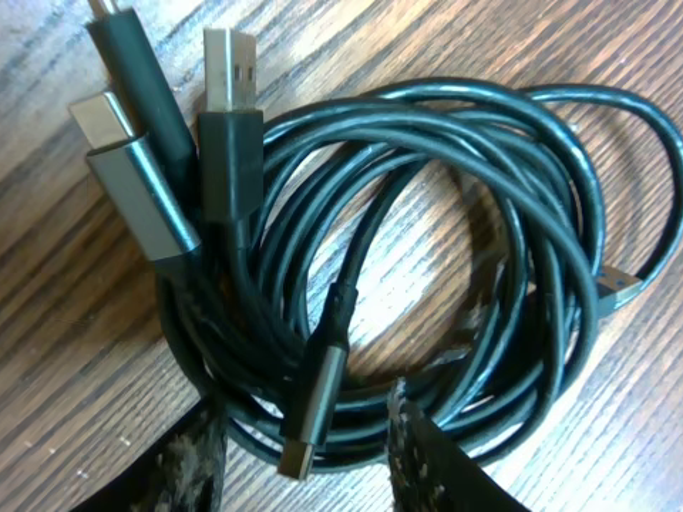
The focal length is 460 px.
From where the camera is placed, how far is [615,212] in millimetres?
155

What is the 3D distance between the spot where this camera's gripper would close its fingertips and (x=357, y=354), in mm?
40

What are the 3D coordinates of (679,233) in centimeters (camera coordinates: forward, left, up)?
(15.0, -10.6, 0.7)

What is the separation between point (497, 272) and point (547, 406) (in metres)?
0.040

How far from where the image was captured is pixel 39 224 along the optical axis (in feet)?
0.313

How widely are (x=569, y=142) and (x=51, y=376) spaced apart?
13.3 centimetres

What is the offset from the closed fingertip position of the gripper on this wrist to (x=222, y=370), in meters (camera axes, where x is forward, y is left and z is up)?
(0.007, 0.020, 0.008)

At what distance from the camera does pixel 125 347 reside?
10.8cm

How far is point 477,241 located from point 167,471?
105mm

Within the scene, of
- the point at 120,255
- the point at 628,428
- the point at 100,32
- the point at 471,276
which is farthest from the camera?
the point at 628,428

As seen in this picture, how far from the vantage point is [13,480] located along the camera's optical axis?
0.106 meters

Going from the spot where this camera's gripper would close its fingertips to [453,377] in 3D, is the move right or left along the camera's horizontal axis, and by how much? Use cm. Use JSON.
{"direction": "right", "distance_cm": 3.6}

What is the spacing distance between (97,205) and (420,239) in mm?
83

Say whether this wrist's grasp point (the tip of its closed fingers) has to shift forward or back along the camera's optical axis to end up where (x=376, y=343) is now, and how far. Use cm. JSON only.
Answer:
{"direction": "forward", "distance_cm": 3.9}

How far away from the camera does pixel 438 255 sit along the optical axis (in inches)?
5.29

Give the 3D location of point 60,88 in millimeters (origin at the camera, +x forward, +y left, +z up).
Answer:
(91, 58, 34)

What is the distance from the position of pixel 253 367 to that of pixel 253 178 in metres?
0.045

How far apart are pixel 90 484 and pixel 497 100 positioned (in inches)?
5.35

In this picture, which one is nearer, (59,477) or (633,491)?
(59,477)

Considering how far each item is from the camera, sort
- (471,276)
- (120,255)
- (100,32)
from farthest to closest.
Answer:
(471,276), (120,255), (100,32)

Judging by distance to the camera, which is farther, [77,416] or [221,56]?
[77,416]

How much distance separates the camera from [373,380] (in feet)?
0.449

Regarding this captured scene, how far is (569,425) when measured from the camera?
175mm

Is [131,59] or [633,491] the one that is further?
[633,491]

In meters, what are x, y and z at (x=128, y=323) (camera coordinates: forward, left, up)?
(0.107, 0.051, -0.016)

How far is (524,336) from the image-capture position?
0.423ft

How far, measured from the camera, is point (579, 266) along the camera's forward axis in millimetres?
114
